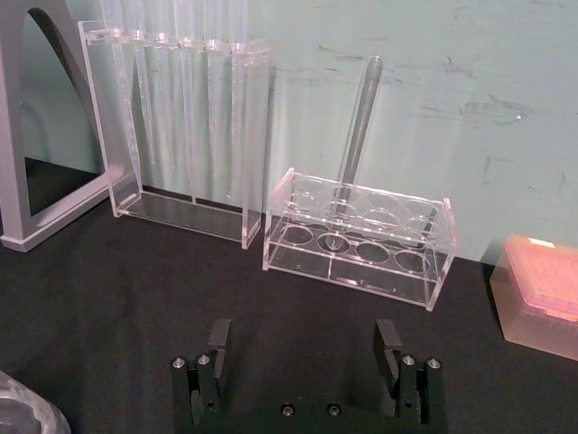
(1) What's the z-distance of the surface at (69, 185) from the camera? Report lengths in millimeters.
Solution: 433 mm
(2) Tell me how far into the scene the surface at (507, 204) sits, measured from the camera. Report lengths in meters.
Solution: 0.338 m
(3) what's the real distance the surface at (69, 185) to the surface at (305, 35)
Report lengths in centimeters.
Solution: 33.1 cm
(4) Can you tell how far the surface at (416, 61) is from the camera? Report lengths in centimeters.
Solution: 29.9 cm
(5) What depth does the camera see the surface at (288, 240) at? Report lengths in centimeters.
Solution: 35.5 cm
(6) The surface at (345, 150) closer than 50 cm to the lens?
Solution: yes
